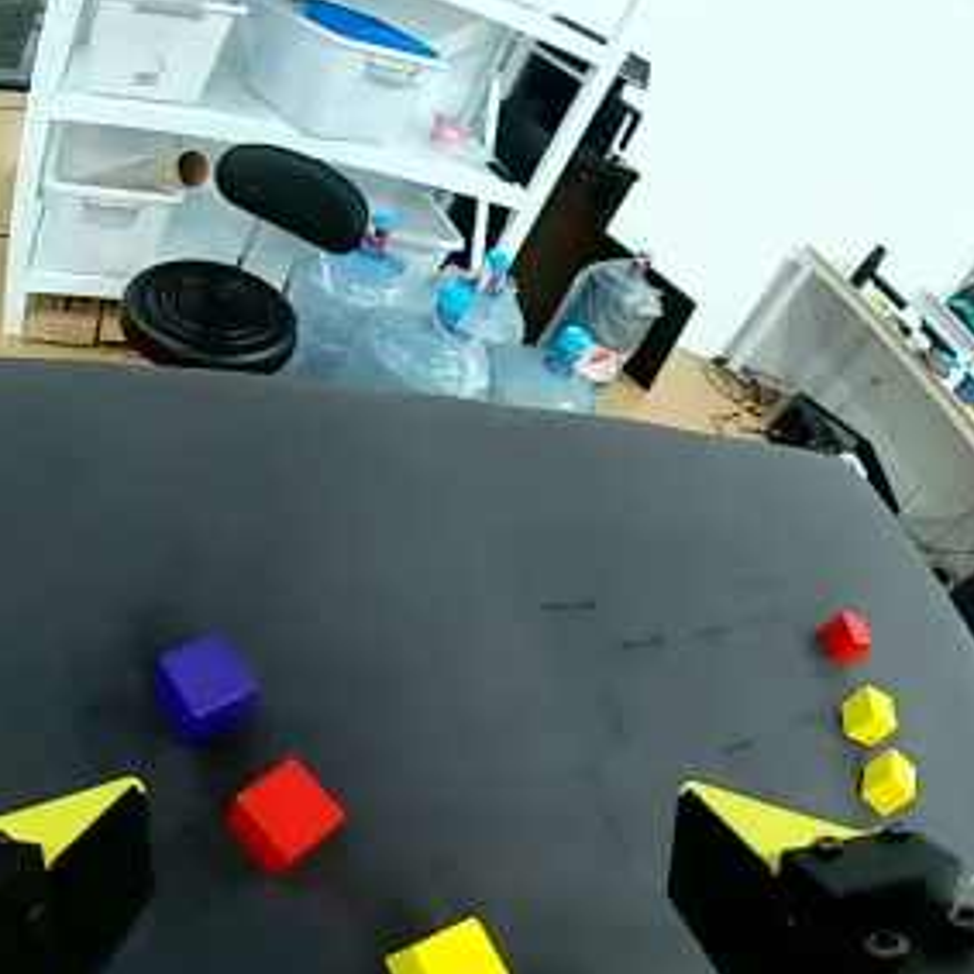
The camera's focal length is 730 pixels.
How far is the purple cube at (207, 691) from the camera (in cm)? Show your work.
True span ≈ 3.5 cm
Edges: (187, 646), (224, 728)
Span in the image = sqrt((224 - 187)^2 + (728 - 646)^2) = 90 px
Distance from the camera = focal length * true span / span in the image = 730 * 3.5 / 90 = 28.4 cm
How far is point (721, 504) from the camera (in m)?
0.59
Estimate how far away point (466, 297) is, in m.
1.28
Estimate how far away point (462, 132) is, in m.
1.57
